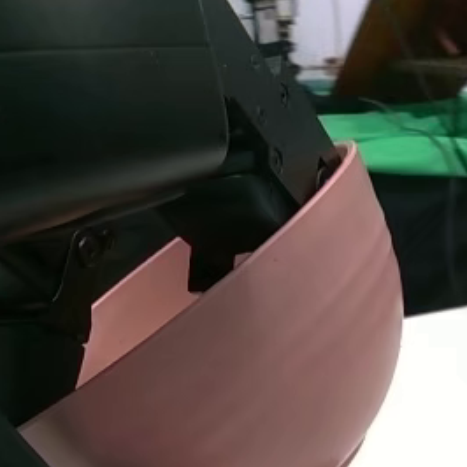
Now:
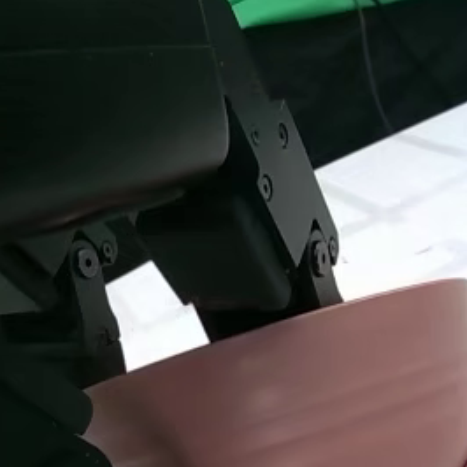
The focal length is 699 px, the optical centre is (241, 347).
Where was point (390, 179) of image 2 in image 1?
[450, 351]
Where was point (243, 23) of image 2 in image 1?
hidden
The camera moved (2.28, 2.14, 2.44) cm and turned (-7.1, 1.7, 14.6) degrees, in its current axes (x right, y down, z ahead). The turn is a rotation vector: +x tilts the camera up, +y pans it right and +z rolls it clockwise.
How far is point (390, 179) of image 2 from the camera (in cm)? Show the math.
Same point in image 1: (450, 351)
Lens distortion: small
Corrected for the turn = (450, 351) rotated by (7.1, -1.7, -14.6) degrees = (413, 215)
Parallax in y = 215 - 179 = 36 px
Pixels from centre = 215 - 347 = -132 px
Depth = (focal length × move down - pixels from centre × move ahead) / parallax = (699 × 2.14 - (-132) × 2.44) / 36 = (1495.86 - (-322.08)) / 36 = 1817.94 / 36 = 50.5 cm
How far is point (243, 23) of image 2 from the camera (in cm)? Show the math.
Same point in image 1: hidden, so can't triangulate
Depth by eye ≈ 69.7 cm
